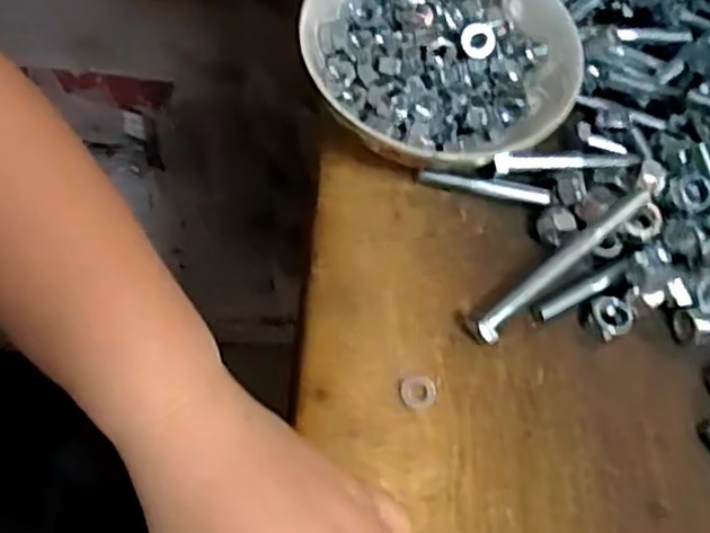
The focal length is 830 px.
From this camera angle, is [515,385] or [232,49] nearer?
[515,385]

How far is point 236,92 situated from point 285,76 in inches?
3.00

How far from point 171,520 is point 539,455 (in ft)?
0.56

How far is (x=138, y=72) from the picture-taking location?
1063mm

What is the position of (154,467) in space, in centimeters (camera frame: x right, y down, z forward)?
(-6.6, 6.5, 27.5)

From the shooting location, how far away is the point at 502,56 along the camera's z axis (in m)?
0.42

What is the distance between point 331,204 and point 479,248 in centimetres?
7.5

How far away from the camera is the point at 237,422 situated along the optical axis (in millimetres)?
289

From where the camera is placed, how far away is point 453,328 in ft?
1.31

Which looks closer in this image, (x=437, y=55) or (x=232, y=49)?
(x=437, y=55)

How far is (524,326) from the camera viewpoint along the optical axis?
404mm

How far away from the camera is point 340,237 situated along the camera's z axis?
410 millimetres

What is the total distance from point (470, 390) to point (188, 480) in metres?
0.15

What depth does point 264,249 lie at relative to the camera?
1.16 m

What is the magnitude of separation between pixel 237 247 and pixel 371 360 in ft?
2.66

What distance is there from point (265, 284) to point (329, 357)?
2.678 ft

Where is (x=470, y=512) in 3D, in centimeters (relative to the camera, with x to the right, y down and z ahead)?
(4.5, 10.0, 36.9)

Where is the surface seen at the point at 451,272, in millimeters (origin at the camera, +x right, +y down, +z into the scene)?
(44, 2, 414)

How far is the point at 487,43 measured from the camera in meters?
0.42

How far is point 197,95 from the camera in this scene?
1.05 m
